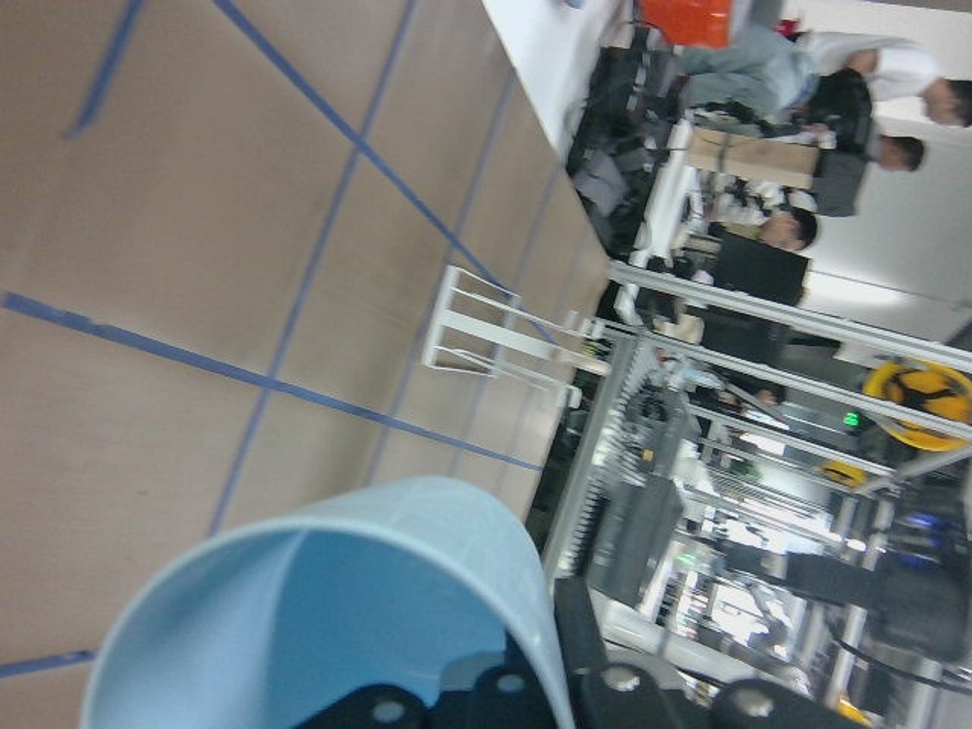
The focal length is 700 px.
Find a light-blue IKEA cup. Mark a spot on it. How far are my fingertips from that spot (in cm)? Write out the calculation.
Where the fingertips would meet: at (545, 619), depth: about 16.0 cm
Light-blue IKEA cup: at (397, 580), depth: about 20.0 cm
Ahead = object depth - fingertip depth = 20.0 - 16.0 = 4.0 cm
Right of the fingertips: about -3.9 cm
Down from the fingertips: about 0.3 cm
Straight-line distance = sqrt(ahead^2 + right^2 + down^2) = sqrt(4.0^2 + (-3.9)^2 + 0.3^2) = 5.6 cm
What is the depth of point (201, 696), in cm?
14.2
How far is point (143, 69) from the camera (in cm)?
44.2
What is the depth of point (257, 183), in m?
0.557
